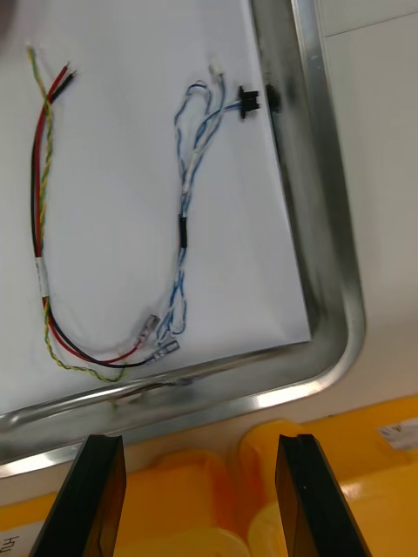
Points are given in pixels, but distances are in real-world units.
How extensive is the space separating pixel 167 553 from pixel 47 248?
0.567ft

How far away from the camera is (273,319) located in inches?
8.43

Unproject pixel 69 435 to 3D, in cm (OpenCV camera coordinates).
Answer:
(-7.9, 9.4, 20.3)

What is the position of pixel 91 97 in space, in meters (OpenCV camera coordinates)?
(-0.056, -0.093, 0.175)

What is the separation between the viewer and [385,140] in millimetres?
193

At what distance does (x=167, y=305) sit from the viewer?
207 millimetres

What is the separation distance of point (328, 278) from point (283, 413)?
0.10 m

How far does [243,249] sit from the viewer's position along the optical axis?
0.20 metres

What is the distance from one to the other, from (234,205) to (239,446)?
163 millimetres

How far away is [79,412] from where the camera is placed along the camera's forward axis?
0.21 metres

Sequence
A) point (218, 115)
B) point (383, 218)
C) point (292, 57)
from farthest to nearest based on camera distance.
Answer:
point (383, 218)
point (218, 115)
point (292, 57)

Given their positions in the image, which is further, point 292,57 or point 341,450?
point 341,450

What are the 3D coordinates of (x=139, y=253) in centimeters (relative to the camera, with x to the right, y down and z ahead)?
(-3.6, -1.4, 19.8)

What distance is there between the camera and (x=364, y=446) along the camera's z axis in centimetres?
19.8

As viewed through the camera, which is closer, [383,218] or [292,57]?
[292,57]

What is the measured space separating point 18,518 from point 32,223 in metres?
0.19

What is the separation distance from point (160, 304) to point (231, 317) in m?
0.04

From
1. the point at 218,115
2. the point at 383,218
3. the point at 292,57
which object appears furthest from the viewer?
the point at 383,218

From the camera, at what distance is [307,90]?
0.16m

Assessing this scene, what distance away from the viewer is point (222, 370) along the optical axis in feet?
0.71

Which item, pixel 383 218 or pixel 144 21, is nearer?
pixel 144 21

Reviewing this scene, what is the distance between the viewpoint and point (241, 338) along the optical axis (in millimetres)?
216

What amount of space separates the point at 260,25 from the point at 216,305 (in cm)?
14.9
